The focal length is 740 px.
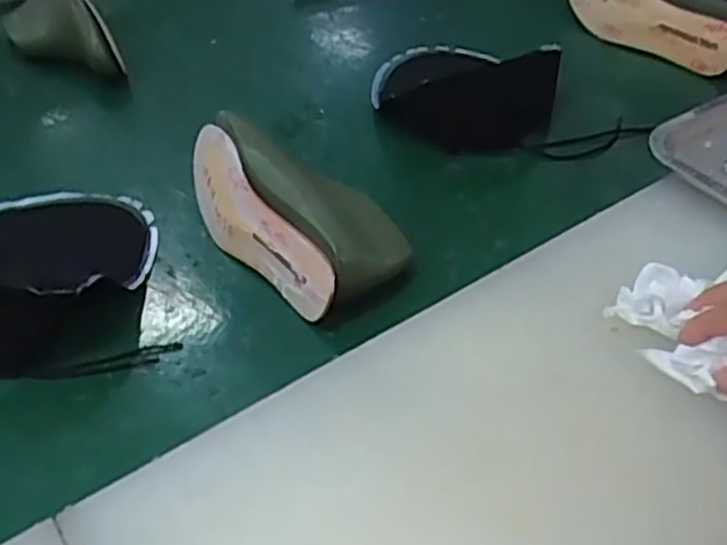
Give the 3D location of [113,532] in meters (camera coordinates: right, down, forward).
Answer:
(-0.140, 0.146, 0.413)

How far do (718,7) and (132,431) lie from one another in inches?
28.79

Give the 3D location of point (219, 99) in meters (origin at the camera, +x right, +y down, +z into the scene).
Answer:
(-0.162, -0.196, 0.834)

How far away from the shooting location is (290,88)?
887 millimetres

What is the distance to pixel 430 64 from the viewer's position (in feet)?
2.815

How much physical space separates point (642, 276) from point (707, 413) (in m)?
0.100

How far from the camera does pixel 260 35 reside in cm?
92.2

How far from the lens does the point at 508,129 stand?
79.1 cm

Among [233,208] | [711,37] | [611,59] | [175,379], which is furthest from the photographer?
[611,59]

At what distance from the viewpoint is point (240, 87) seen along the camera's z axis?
0.875m

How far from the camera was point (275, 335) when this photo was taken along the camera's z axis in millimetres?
587

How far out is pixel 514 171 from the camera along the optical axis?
2.351ft

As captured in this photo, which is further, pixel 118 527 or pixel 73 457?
pixel 73 457

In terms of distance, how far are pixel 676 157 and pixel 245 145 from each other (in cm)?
35.8

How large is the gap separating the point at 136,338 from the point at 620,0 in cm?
65.2

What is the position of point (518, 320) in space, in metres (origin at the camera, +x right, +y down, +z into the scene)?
(0.108, 0.033, 0.517)

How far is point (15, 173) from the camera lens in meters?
0.776

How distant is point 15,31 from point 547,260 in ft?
2.431

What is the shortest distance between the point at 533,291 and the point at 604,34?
1.585 feet

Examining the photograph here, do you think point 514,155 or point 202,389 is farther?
point 514,155

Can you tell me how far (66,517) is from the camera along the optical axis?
1.391 feet

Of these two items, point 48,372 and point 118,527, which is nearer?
point 118,527

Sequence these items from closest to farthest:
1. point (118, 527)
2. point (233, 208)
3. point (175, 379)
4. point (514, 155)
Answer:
point (118, 527)
point (175, 379)
point (233, 208)
point (514, 155)
